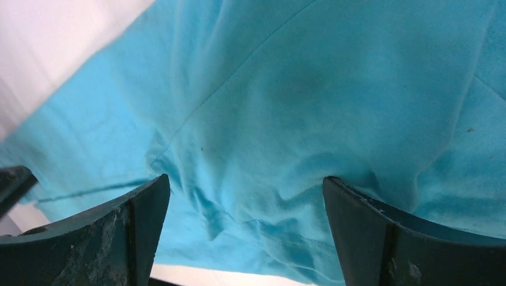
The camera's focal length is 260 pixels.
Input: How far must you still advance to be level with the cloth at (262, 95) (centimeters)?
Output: 3 centimeters
